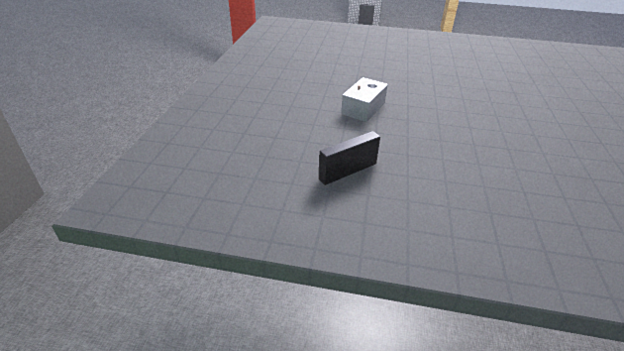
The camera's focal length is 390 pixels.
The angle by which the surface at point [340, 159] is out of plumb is 0°.
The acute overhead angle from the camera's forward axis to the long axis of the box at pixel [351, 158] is 56°.
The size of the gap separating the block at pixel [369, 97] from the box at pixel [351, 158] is 0.103 m.
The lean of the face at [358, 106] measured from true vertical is 0°.
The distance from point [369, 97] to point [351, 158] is 0.167 m.
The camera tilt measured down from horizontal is 39°.
